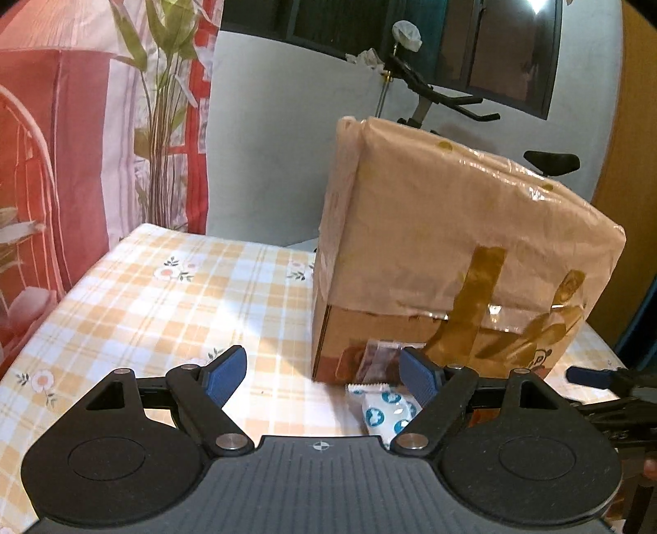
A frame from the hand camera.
> What's the front-to-back distance from the checked tablecloth @ [171, 295] to the spot @ [165, 83], relative to the camera? Round it.
Close to 4 inches.
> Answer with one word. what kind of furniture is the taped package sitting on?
Table
> The checked tablecloth @ [171, 295] to the spot @ [165, 83], how far? Round it.
My estimate is 17 inches.
> Are the camera and the spot @ [380, 362] separated by more than 20 inches?
no
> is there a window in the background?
Yes, there's a dark-framed window on the back wall.
> Check which of the spot at pixel [129, 260] and the tall cardboard box @ [459, 230] is farther from the camera.
The spot at pixel [129, 260], it's more distant.
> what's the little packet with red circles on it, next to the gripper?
The circles on that small white packet are blue, not red.
